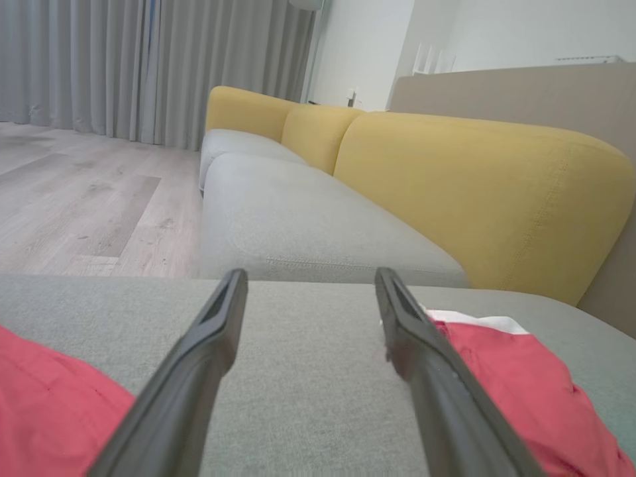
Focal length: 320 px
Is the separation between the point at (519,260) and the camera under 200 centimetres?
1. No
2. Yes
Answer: 2. Yes
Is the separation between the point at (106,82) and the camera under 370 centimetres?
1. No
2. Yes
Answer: 2. Yes
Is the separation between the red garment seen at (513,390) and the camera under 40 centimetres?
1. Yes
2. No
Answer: 1. Yes
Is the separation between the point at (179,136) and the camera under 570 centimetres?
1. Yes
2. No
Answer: 1. Yes
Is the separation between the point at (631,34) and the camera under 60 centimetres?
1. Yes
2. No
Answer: 2. No
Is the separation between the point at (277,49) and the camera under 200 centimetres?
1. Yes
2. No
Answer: 2. No
